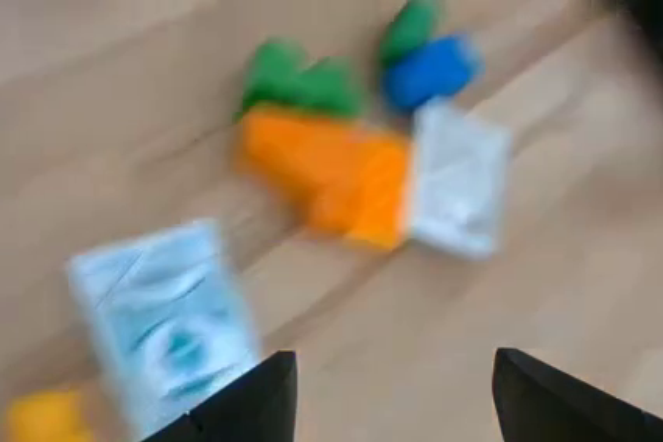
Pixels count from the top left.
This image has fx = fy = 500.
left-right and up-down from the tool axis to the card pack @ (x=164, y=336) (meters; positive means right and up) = (-0.093, -0.047)
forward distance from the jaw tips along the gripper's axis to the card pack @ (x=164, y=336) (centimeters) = 10.9
